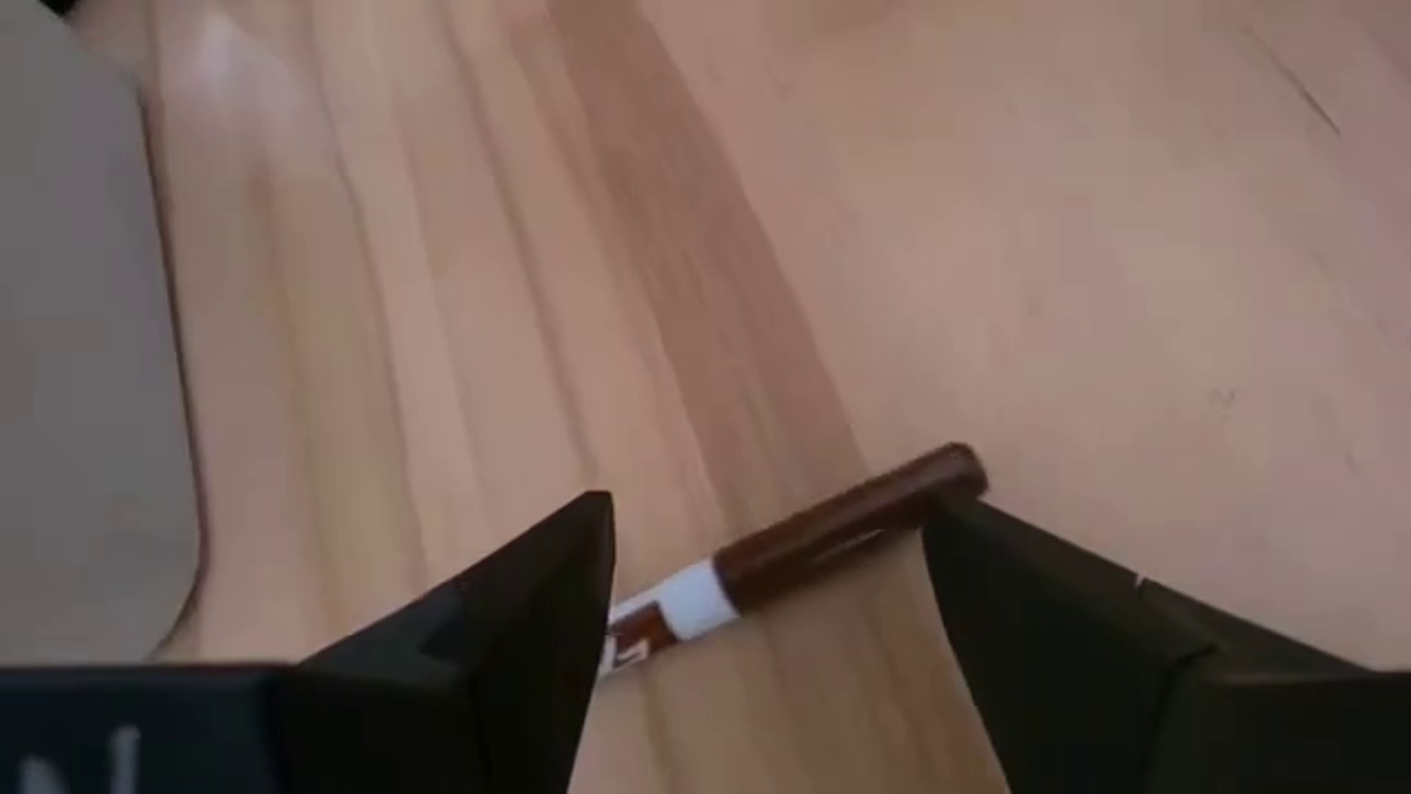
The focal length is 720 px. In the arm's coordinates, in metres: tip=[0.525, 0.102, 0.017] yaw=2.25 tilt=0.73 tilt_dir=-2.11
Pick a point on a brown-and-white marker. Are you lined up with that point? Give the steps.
Brown-and-white marker: pixel (805, 548)
Spot straight below the gripper: (790, 536)
Gap right in the image ≈ 0.003 m
Gap up in the image ≈ -0.001 m
Image right, in the arm's axes = (cos(yaw), sin(yaw)) = (cos(2.25), sin(2.25)) = (-0.628, 0.778)
Image up, in the arm's axes = (-sin(yaw), cos(yaw)) = (-0.778, -0.628)
Move = gap right * image right + gap up * image up = 0.003 * (-0.628, 0.778) + (-0.001) * (-0.778, -0.628) = (-0.001, 0.003) m
New position = tip + move = (0.525, 0.102) + (-0.001, 0.003) = (0.524, 0.105) m
Length of the move = sqrt((-0.001)^2 + 0.003^2) = 0.003 m
Lined up (within 0.02 m)? 0.003 < 0.02, so yes
